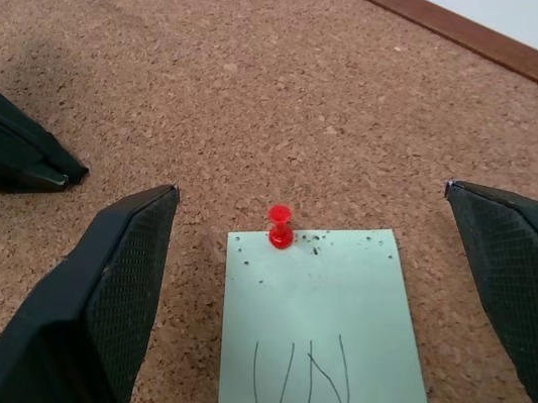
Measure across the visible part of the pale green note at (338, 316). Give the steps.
Real size ≈ 5.0 cm
Edge pixels: (223, 316), (410, 316)
Apparent size = 410 - 223 = 187 px
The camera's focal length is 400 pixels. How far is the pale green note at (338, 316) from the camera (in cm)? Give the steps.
Depth = focal length × real size / apparent size = 400 × 5.0 / 187 = 10.7 cm
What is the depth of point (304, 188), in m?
0.13
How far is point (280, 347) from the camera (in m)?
0.10
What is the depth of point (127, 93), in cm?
16.0
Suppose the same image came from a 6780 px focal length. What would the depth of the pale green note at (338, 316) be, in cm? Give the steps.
Depth = focal length × real size / apparent size = 6780 × 5.0 / 187 = 181.3 cm
